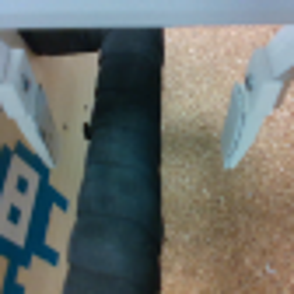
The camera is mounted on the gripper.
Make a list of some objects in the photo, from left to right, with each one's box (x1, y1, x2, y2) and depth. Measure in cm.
1. wooden board: [0, 56, 98, 294]; 25.0 cm
2. black foam tube: [63, 28, 164, 294]; 11.3 cm

